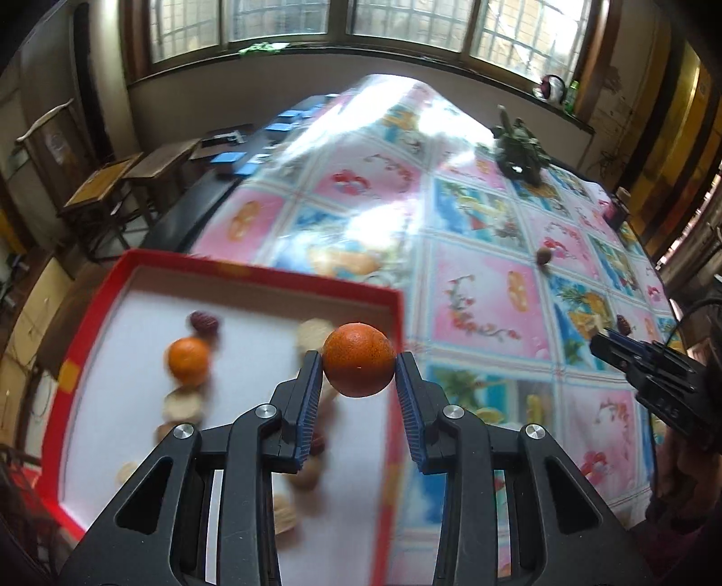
(1) I'd like to know the width of the round fruit located at <359, 357>. Give it in cm.
Solution: 3.0 centimetres
(2) Give the depth of the round fruit located at <359, 357> relative to the camera. Give it in cm.
Solution: 11.0 centimetres
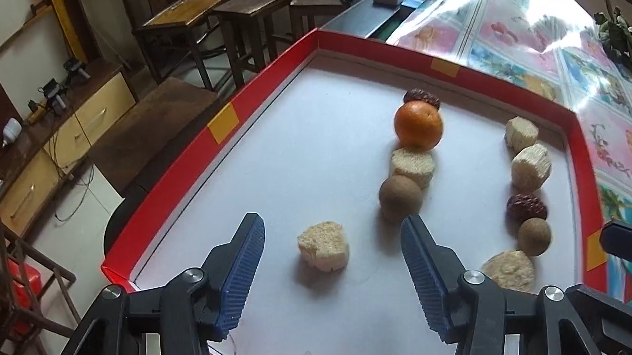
(3) I'd like to know the width of the pale crumbly round slice located at <323, 244>. Give it in cm.
Solution: 2.3 centimetres
(4) Give the depth of the shallow red-rimmed white tray relative to the camera. Give it in cm.
Solution: 19.7 centimetres
